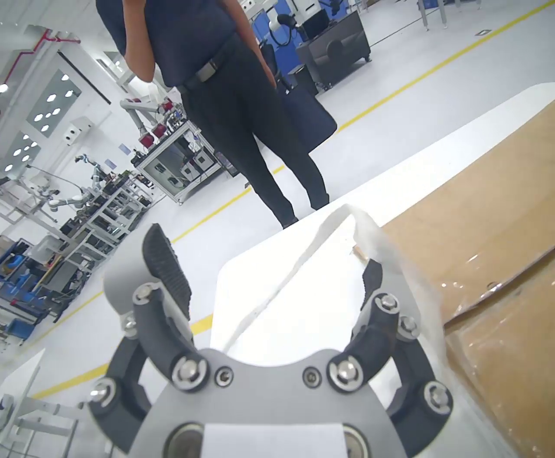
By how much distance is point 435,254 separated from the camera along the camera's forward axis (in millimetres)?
181

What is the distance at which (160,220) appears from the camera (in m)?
3.483

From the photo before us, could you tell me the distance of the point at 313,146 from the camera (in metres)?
1.178

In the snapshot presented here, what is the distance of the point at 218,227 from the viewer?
214.4cm

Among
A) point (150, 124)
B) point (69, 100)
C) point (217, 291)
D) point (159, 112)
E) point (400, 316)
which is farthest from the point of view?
point (69, 100)

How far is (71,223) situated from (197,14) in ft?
16.980

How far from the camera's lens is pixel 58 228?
13.587 feet

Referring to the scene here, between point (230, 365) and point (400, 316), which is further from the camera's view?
point (400, 316)

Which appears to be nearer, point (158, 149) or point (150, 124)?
point (158, 149)

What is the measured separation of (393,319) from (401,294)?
19 mm

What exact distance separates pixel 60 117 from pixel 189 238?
5.890m

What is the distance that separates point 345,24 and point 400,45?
79.6cm

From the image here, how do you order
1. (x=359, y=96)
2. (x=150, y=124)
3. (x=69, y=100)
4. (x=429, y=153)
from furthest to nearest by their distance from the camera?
(x=69, y=100)
(x=150, y=124)
(x=359, y=96)
(x=429, y=153)

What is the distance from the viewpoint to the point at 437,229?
19.5 centimetres

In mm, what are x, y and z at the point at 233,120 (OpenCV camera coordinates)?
(-162, -499, 931)

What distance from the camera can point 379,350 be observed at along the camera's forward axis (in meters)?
0.067

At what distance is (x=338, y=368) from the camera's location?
0.058 meters

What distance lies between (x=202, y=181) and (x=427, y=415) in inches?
147.34

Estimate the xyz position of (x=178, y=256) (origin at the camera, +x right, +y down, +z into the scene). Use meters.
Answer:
(-0.996, 0.283, 2.261)

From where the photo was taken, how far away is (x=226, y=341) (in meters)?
0.465

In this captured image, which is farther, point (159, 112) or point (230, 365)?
point (159, 112)

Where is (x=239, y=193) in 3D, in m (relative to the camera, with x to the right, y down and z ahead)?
(-0.344, -0.429, 2.396)

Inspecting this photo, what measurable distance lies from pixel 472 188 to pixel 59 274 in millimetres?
5633
